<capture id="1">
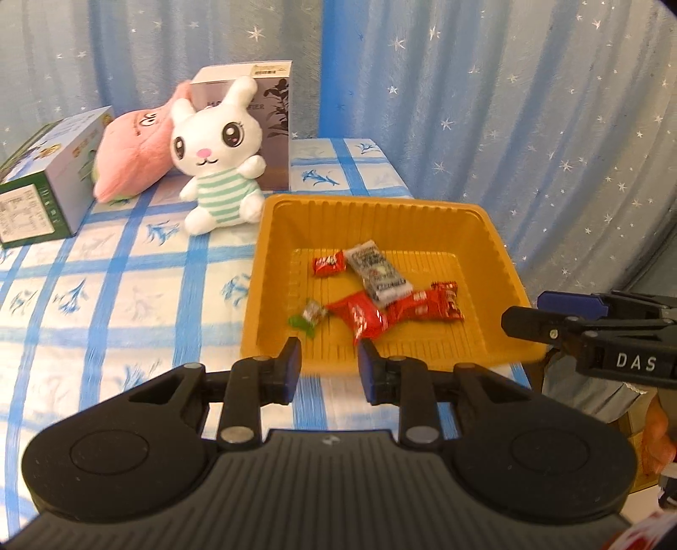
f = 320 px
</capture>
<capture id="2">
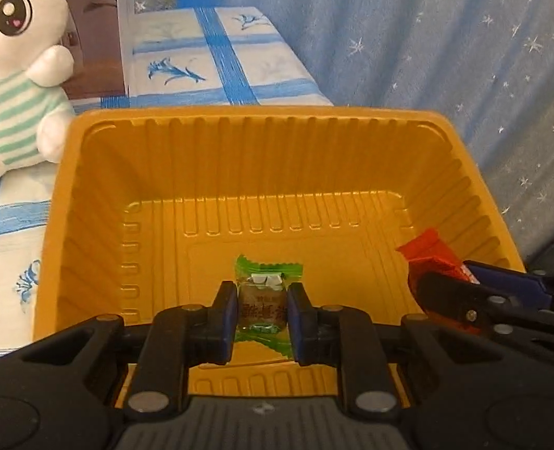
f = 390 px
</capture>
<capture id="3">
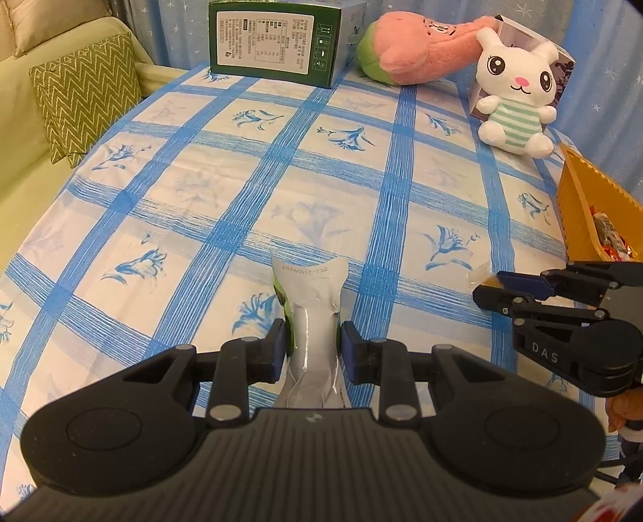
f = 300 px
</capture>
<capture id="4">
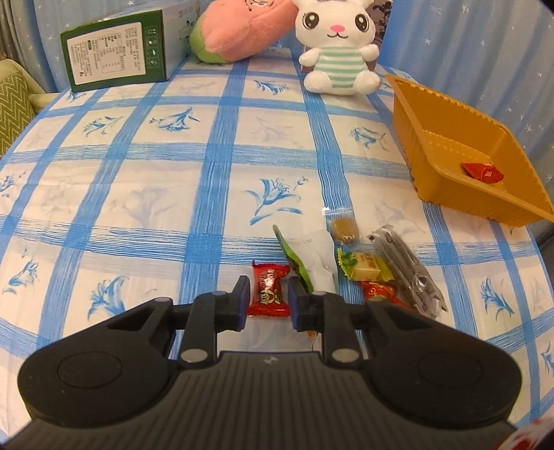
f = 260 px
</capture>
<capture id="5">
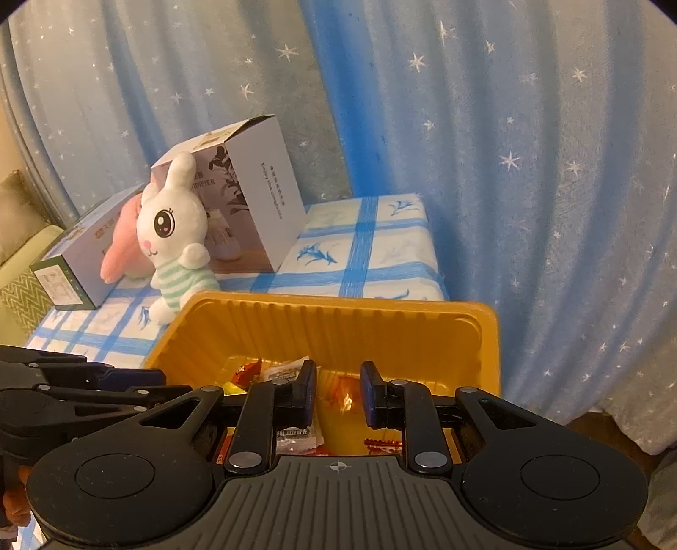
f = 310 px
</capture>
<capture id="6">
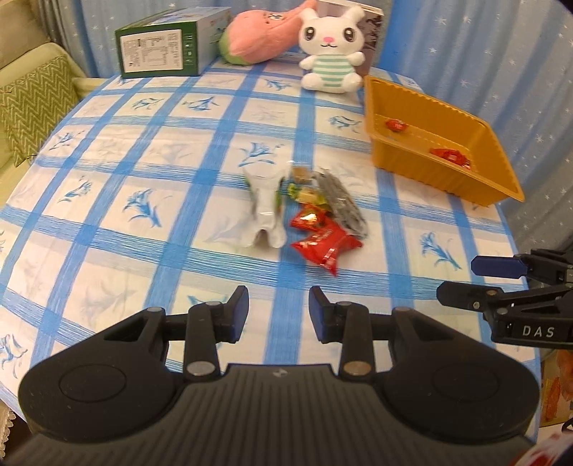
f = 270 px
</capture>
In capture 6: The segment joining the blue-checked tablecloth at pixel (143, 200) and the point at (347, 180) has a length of 260 mm.
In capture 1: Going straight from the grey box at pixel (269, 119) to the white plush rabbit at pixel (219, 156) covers 100 mm.
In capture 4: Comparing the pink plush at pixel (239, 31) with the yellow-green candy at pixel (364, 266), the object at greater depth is the pink plush.
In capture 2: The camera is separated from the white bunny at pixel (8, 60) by 198 mm.
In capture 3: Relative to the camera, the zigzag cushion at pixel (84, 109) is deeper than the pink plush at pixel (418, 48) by 342 mm.
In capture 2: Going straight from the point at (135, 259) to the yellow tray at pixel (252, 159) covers 105 mm.
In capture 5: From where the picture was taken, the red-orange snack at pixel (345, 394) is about 243 mm away.
